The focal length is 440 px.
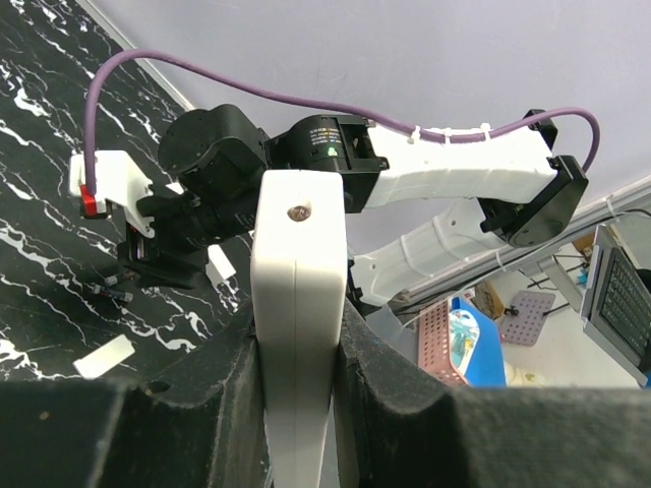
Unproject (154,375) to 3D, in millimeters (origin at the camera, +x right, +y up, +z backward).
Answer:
(-30, -23, -76)

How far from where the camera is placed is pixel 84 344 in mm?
428

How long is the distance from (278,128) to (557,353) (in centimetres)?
249.9

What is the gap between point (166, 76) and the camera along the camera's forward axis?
0.78m

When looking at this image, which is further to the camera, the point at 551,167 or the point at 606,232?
the point at 606,232

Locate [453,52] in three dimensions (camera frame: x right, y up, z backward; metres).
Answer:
(0.197, 0.296, -0.688)

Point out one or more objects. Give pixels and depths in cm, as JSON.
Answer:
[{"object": "white remote control", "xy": [294, 255], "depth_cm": 8.9}]

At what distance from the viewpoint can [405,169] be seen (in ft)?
1.22

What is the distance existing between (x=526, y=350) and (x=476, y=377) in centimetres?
213.8

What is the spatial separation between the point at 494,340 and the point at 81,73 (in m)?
0.97

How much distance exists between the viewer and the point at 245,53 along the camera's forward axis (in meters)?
0.74

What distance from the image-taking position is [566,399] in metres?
0.03

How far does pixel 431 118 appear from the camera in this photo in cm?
75.6

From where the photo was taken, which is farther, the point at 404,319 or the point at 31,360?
the point at 404,319

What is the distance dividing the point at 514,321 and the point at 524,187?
9.220 feet

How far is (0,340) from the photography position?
14.64 inches

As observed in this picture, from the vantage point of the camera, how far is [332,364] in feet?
0.35

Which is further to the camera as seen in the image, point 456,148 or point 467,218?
point 467,218
